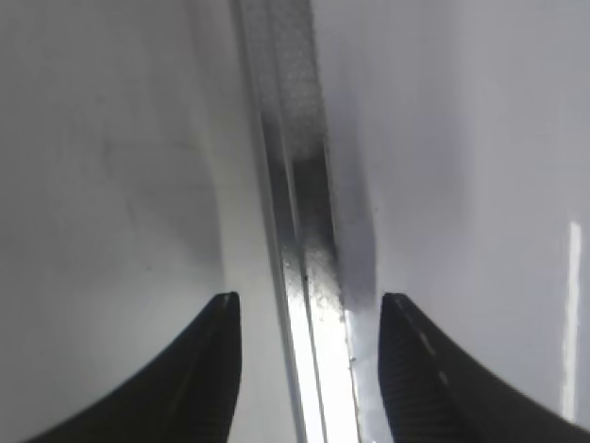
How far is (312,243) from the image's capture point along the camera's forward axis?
0.442 feet

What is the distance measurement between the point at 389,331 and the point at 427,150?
0.170 ft

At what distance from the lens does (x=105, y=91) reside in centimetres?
12.0

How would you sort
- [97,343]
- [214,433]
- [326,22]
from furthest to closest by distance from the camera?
[97,343] → [326,22] → [214,433]

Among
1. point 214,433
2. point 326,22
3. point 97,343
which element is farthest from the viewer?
point 97,343

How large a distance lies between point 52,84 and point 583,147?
0.477 feet

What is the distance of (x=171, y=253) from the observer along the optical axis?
0.134 m

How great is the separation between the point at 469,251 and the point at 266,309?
63 millimetres

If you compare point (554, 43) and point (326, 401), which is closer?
point (554, 43)

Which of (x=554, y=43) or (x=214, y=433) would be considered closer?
(x=214, y=433)

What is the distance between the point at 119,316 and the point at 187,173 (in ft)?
0.158

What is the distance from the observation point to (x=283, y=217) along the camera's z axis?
13.2 centimetres

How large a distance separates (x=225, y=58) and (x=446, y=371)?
9.0 cm

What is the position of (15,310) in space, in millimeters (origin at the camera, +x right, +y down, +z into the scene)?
(-80, 25, 135)

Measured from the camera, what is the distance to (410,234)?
13.6 cm

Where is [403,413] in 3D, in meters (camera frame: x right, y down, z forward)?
(0.023, 0.040, 0.099)

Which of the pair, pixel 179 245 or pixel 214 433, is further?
pixel 179 245

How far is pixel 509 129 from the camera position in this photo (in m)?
0.129

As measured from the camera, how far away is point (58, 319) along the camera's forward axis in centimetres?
13.7

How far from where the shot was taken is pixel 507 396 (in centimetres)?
7.5

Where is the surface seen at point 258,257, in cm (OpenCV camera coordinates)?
(-1.1, 1.1, 13.7)

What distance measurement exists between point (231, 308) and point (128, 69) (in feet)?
0.218

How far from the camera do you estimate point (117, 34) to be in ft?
0.381
